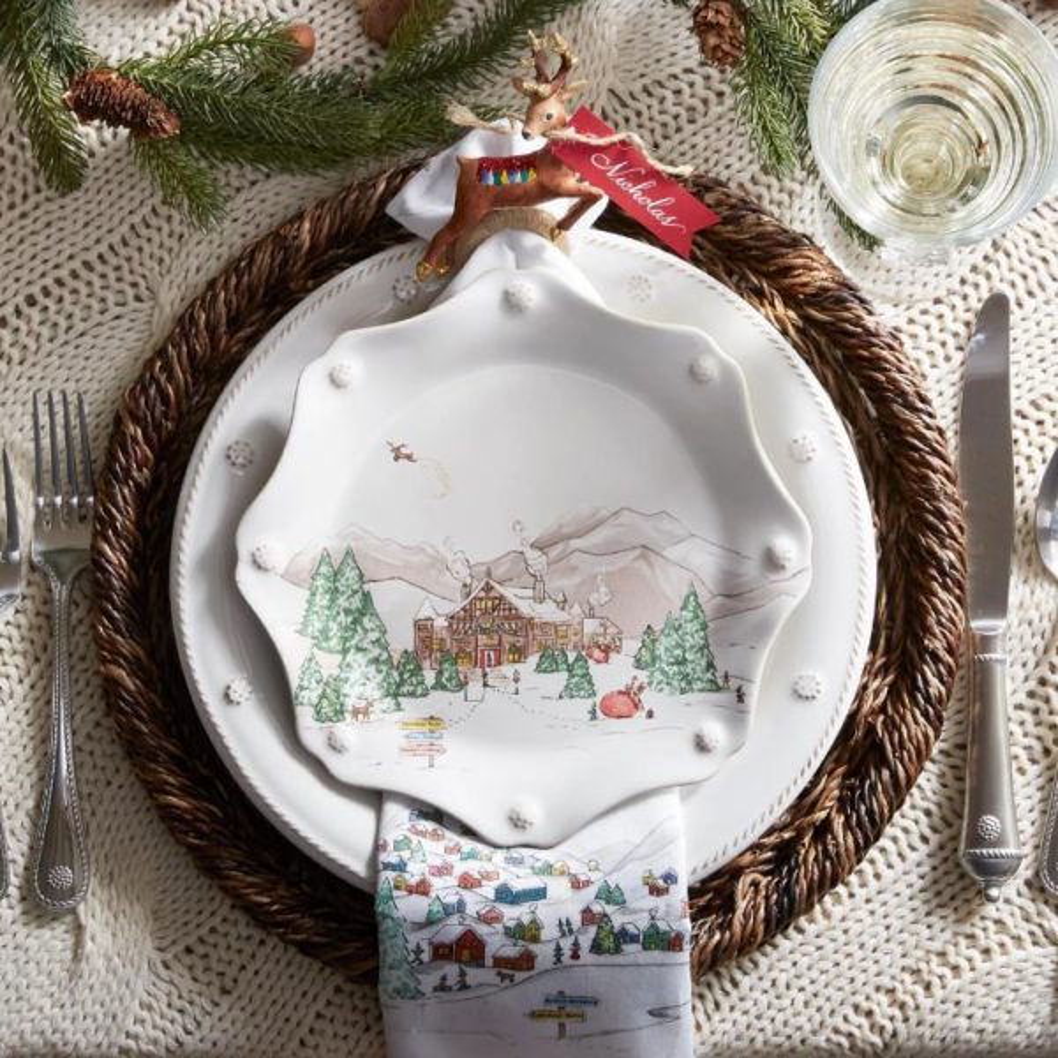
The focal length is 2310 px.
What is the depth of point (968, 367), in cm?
96.0
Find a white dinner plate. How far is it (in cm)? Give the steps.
Position in the image: (782, 434)
Edge pixels: (173, 572), (871, 545)
Size in the image = sqrt((871 - 173)^2 + (572 - 545)^2) = 699 px
Physical size ≈ 28.0 cm
Distance = focal length * physical size / size in the image = 2310 * 28.0 / 699 = 92.5 cm
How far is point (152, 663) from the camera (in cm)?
94.5
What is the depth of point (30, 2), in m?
0.897
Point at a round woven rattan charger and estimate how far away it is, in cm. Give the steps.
Position in the image: (884, 683)
Edge pixels: (101, 577), (961, 577)
Size in the image = 961 - 101 = 860 px
Physical size ≈ 35.1 cm
Distance = focal length * physical size / size in the image = 2310 * 35.1 / 860 = 94.3 cm
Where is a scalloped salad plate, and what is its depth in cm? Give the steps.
Position in the image: (522, 554)
Edge pixels: (517, 840), (533, 268)
Size in the image = sqrt((533 - 517)^2 + (840 - 268)^2) = 572 px
Physical size ≈ 23.0 cm
Distance = focal length * physical size / size in the image = 2310 * 23.0 / 572 = 92.9 cm
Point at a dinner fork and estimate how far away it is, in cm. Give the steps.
Position in the image: (60, 577)
Edge pixels: (60, 394), (60, 908)
Size in the image = 908 - 394 = 514 px
Physical size ≈ 21.2 cm
Distance = focal length * physical size / size in the image = 2310 * 21.2 / 514 = 95.3 cm
